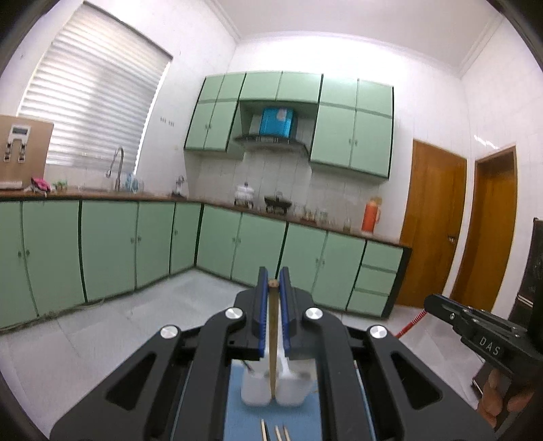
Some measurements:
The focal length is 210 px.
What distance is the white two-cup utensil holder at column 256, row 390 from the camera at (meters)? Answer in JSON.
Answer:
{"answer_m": 0.31}
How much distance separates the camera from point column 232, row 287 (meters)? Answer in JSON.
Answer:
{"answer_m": 2.02}
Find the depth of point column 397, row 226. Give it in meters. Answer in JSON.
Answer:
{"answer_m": 2.14}
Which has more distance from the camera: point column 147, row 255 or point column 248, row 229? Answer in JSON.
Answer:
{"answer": "point column 248, row 229"}
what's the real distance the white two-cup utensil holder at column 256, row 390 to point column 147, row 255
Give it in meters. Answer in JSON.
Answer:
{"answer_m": 1.55}
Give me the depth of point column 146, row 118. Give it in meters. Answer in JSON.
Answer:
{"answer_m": 1.67}
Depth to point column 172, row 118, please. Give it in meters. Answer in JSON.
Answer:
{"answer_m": 2.01}
